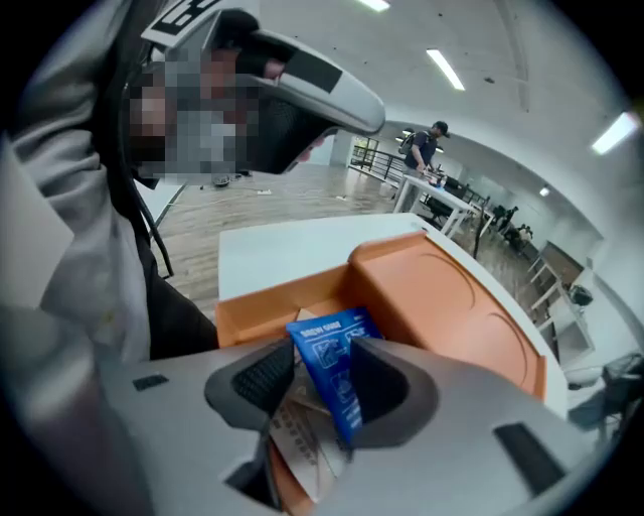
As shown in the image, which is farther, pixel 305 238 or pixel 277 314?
pixel 305 238

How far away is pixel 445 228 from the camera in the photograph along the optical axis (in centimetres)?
148.1

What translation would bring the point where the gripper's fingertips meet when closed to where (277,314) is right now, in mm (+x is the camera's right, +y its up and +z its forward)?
(-39, 1, 35)

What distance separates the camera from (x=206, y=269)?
3.513 feet

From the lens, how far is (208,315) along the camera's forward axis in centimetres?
82.5

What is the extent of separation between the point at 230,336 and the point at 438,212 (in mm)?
3090

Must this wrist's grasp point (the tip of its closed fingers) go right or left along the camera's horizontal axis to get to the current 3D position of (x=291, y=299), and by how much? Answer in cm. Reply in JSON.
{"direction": "left", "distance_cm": 2.3}

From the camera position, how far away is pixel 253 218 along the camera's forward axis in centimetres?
171.6

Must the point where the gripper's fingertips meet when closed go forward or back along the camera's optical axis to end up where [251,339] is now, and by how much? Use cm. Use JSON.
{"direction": "forward", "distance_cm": 2.1}

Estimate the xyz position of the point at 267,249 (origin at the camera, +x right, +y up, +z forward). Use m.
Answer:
(-0.089, 0.020, 0.231)

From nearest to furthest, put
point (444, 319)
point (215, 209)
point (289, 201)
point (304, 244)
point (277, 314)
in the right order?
1. point (444, 319)
2. point (277, 314)
3. point (304, 244)
4. point (215, 209)
5. point (289, 201)

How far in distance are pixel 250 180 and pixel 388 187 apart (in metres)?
3.059

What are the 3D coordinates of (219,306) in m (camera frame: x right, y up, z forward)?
(-0.075, -0.033, 0.095)

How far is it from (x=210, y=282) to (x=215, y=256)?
29.7 cm

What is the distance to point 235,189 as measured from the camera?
2315 millimetres

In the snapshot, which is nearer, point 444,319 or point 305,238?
point 444,319

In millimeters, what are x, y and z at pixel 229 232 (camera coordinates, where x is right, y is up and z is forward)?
(-169, 53, 245)

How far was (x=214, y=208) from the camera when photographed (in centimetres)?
177.6

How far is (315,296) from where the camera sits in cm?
15.2

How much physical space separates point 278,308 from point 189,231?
1936 millimetres

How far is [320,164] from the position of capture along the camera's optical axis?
198.13 inches

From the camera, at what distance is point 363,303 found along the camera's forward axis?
0.470 ft

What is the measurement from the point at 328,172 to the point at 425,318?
4.919 metres

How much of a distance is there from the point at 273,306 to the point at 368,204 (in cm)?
297.5

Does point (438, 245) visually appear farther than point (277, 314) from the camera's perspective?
Yes

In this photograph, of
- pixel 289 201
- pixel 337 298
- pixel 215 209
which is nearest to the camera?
pixel 337 298

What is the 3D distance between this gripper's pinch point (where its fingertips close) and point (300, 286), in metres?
0.040
